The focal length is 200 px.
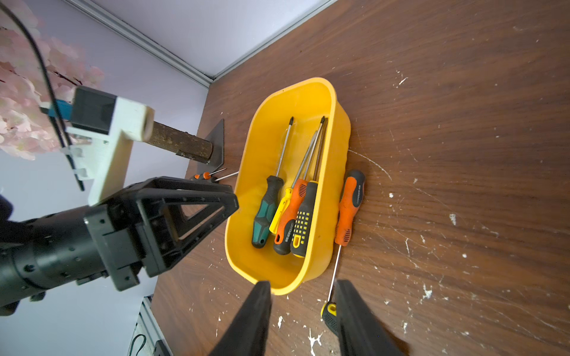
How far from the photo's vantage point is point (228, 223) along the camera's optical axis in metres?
0.305

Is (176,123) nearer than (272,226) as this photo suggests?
No

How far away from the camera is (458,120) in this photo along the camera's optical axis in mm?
202

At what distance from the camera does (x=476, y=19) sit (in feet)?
0.704

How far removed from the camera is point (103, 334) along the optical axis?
59.2 cm

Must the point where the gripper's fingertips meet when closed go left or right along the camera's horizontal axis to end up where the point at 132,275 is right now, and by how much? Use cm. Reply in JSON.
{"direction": "left", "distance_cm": 12.9}

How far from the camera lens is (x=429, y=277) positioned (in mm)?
186

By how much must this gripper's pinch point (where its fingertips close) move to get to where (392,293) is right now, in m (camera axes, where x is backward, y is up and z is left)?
(-0.107, -0.057, -0.099)

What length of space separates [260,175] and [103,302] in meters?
0.661

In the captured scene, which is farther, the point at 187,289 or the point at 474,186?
the point at 187,289

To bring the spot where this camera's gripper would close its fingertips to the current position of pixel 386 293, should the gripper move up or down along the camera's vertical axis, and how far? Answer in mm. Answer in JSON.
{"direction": "down", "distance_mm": 60}

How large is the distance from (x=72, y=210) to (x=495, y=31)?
1.391ft

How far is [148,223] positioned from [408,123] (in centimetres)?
27.8

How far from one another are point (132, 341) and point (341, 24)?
100.1 centimetres

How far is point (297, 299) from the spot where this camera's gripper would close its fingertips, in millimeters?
206

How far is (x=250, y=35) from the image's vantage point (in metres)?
0.526

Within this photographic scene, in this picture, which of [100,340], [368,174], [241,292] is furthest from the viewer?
[100,340]

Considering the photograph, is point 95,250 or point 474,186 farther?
point 474,186

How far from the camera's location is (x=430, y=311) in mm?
180

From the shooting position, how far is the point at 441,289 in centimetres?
17.9

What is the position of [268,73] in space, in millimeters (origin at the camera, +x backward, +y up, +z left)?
(-489, 242, 63)

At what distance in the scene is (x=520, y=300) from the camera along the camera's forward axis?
5.83 inches

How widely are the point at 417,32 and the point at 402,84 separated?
6.9 centimetres

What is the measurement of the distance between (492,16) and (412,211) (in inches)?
8.09

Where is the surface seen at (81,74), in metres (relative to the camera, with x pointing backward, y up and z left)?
(-0.357, 0.175, 0.381)

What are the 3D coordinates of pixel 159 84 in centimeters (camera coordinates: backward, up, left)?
(-66.1, 29.2, 44.7)

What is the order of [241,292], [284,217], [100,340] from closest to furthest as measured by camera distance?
1. [284,217]
2. [241,292]
3. [100,340]
